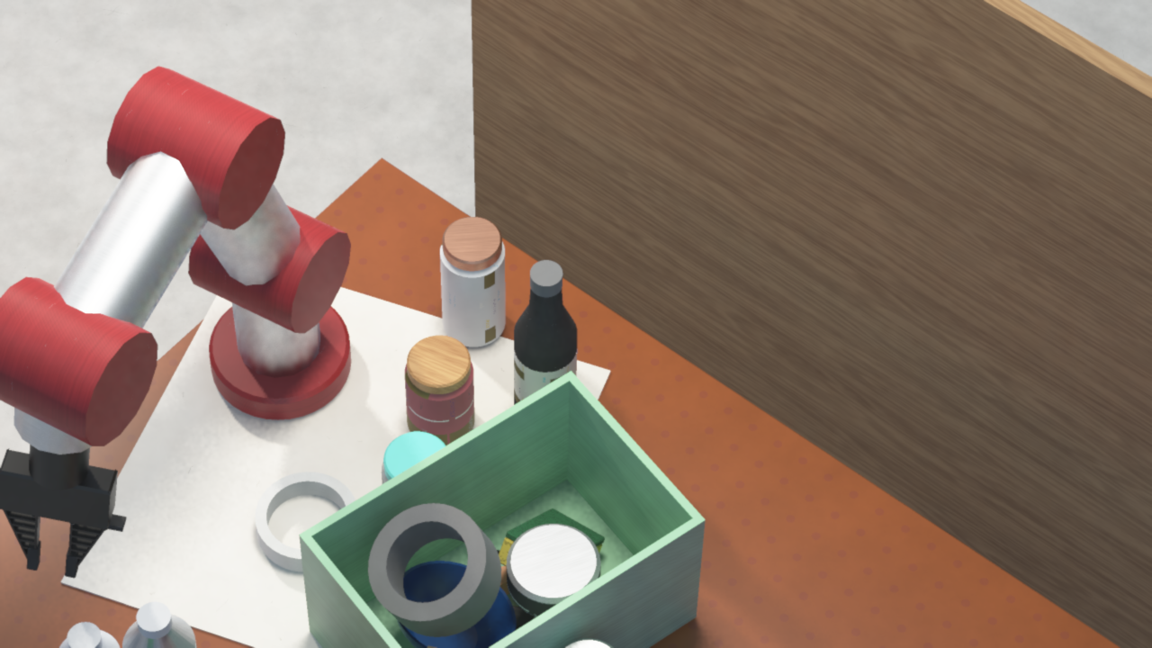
[request] how far away is the spot at pixel (463, 474) from the camera in this shot
A. 4.43 m
B. 2.81 m
[reply] B. 2.81 m
[request] I want to know how far the can at pixel (550, 566) is from the bottle at pixel (544, 334).
A. 0.44 m
B. 0.85 m
C. 0.23 m
[reply] C. 0.23 m
[request] How far into the scene is the bottle at pixel (544, 334), counting from the camera?
A. 4.19 m
B. 2.85 m
[reply] B. 2.85 m
[request] Determine whether the spot at pixel (609, 189) is located at a distance greater than 1 m from the camera.
A. No
B. Yes
[reply] B. Yes
[request] in the picture how much farther away the spot at pixel (351, 69) is than the can at pixel (550, 566)
A. 0.87 m
B. 1.44 m
C. 2.38 m
D. 0.53 m
[reply] B. 1.44 m
[request] Identify whichever of the spot at pixel (188, 325) and the jar at pixel (472, 281) lies farther from the camera.
A. the jar at pixel (472, 281)
B. the spot at pixel (188, 325)
[reply] B. the spot at pixel (188, 325)
[request] Which one is closer up, the spot at pixel (85, 427) or the spot at pixel (298, 396)?
A. the spot at pixel (85, 427)
B. the spot at pixel (298, 396)
[reply] A. the spot at pixel (85, 427)
[request] I want to know how far the spot at pixel (393, 418) is from the camera.
A. 5.49 m
B. 2.99 m
[reply] B. 2.99 m
